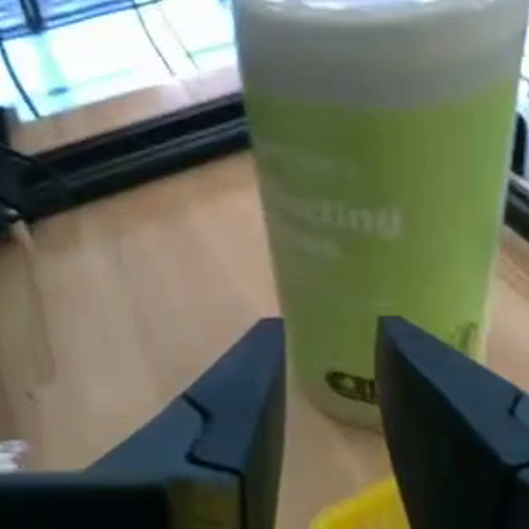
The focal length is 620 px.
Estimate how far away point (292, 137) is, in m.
0.213
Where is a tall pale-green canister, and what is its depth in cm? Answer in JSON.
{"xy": [383, 158], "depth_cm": 20.4}
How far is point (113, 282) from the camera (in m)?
0.426
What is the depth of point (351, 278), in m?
0.245
